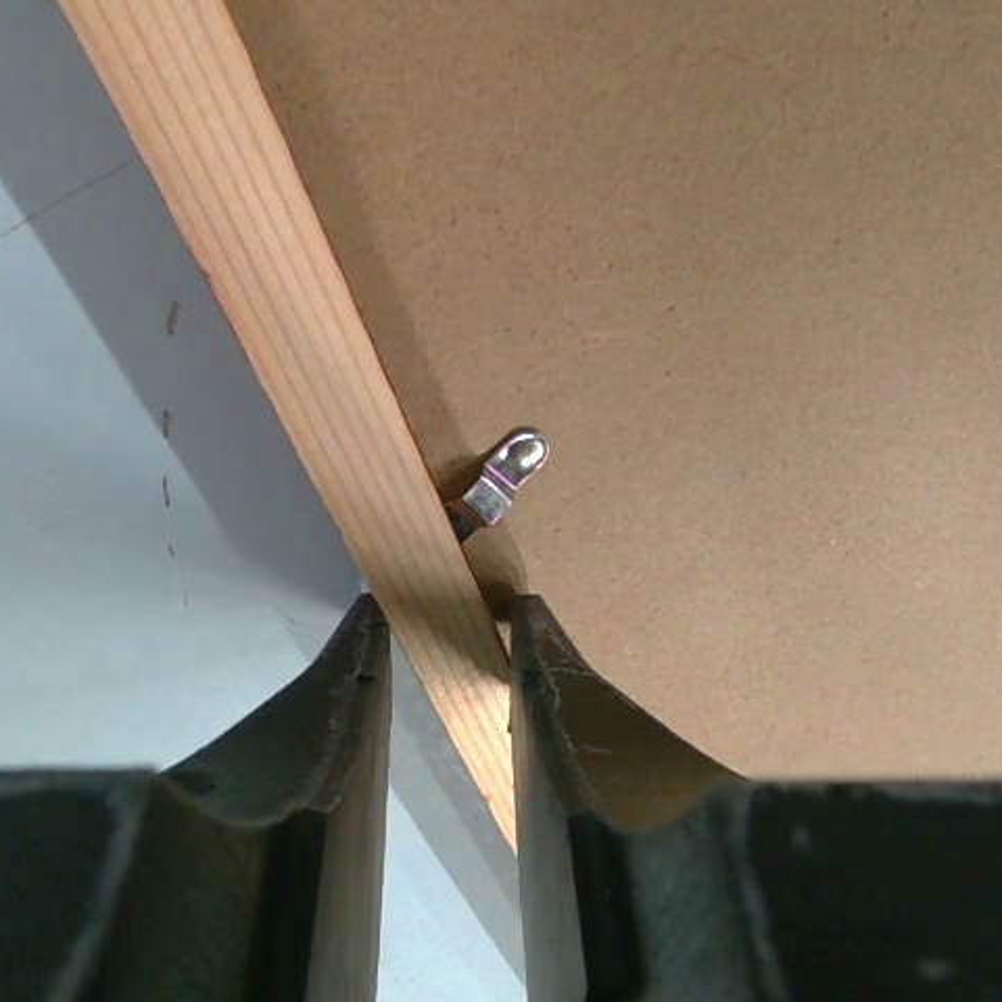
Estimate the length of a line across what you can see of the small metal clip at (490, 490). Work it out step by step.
Physical size ≈ 2.0 cm
Endpoints: (455, 533), (538, 433)
Apparent size = √((538 − 455)² + (533 − 433)²) = 130 px
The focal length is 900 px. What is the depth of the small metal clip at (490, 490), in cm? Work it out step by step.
Distance = focal length × physical size / apparent size = 900 × 2.0 / 130 = 13.8 cm
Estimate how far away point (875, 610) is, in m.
0.185
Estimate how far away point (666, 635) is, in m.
0.170
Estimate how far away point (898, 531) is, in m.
0.175
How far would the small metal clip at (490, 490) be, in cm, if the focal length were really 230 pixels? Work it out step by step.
Distance = focal length × physical size / apparent size = 230 × 2.0 / 130 = 3.5 cm
